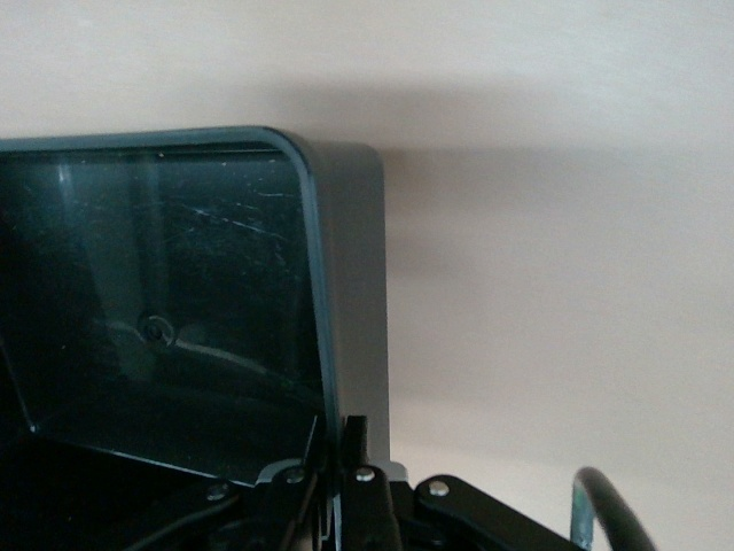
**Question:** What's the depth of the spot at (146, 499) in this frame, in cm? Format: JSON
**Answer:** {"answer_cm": 26.0}

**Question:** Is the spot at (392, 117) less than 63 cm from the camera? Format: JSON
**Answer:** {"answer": true}

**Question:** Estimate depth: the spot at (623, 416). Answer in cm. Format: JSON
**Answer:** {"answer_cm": 35.2}

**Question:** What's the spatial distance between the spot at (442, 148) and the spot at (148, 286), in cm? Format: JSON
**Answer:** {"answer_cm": 21.0}

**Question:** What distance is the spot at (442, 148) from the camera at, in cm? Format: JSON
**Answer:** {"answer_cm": 30.8}

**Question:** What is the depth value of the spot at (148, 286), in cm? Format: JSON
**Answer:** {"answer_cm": 26.4}

